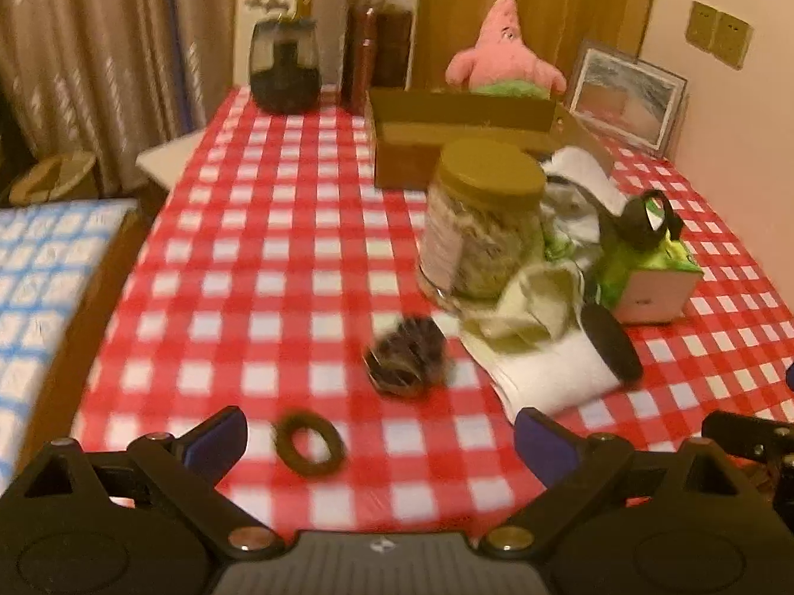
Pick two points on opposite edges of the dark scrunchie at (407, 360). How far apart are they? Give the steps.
Real size ≈ 6.8 cm
Edge pixels: (372, 385), (444, 335)
Size in pixels = √((444 - 372)² + (385 - 335)²) = 88 px
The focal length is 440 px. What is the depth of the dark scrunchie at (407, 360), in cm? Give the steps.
Distance from the camera = focal length · real size / size in pixels = 440 · 6.8 / 88 = 34.0 cm
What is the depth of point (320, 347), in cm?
36.5
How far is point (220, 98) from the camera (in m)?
1.558
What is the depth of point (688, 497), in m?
0.061
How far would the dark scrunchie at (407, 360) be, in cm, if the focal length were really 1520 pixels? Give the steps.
Distance from the camera = focal length · real size / size in pixels = 1520 · 6.8 / 88 = 117.5 cm
